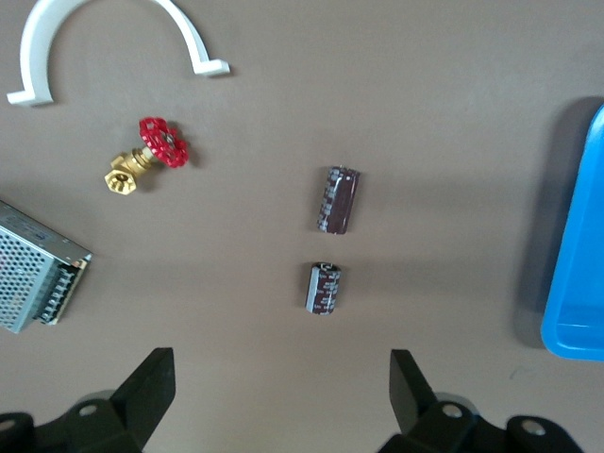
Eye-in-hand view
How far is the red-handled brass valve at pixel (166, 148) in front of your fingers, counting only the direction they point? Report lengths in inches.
About 6.5 inches.

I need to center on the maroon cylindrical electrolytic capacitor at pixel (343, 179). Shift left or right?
Right.

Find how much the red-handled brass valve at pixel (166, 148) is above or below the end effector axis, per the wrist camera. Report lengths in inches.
Up by 4.7 inches.

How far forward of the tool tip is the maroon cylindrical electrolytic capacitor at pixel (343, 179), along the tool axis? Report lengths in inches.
About 7.1 inches.

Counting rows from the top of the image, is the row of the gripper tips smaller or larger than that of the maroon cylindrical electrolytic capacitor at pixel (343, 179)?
Larger.

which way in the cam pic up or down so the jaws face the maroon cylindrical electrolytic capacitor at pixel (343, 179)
Up.

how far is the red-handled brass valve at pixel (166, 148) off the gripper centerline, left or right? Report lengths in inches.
Left by 4.4 inches.

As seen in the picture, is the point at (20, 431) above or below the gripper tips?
Below.

